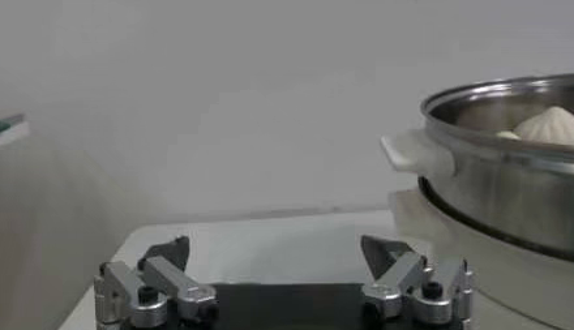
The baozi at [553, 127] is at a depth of 42.5 centimeters.
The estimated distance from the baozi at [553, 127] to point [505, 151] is 17.9 centimeters.
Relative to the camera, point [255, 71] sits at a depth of 65.3 centimeters.
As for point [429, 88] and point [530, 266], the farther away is point [429, 88].
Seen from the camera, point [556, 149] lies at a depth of 26.5 centimeters.
